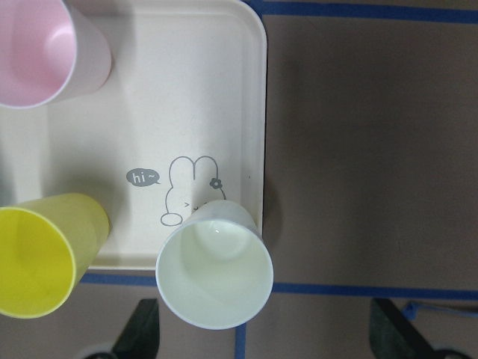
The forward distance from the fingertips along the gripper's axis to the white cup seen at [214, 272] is 130 mm.
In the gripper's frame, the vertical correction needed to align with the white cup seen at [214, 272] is 35 mm down.
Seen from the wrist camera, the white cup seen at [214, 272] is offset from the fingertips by 36 mm to the left.
